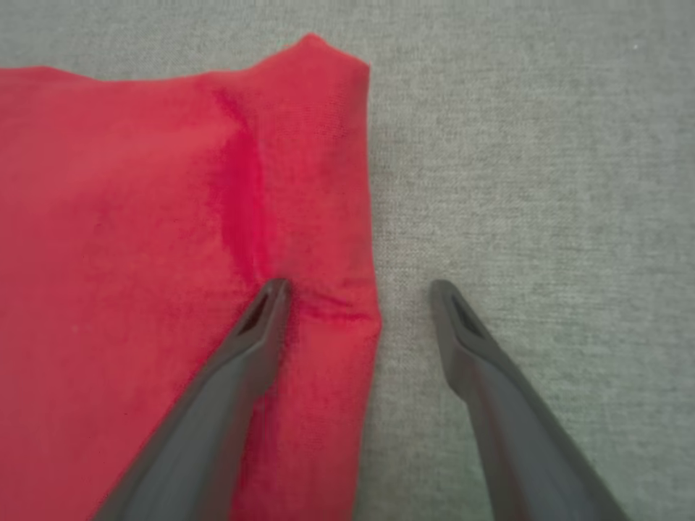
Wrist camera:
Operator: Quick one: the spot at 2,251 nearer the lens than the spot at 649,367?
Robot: No.
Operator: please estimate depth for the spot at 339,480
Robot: Roughly 8.8 centimeters.
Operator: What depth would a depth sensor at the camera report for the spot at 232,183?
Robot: Roughly 10.9 centimeters.
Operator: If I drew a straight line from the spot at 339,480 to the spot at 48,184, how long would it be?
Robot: Roughly 12.9 centimeters.
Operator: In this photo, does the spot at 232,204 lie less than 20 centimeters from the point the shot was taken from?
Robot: Yes.
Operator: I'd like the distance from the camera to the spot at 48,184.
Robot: Roughly 11.6 centimeters.
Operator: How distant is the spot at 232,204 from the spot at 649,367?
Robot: Roughly 12.0 centimeters.
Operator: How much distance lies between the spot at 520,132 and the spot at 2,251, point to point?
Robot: Roughly 16.9 centimeters.
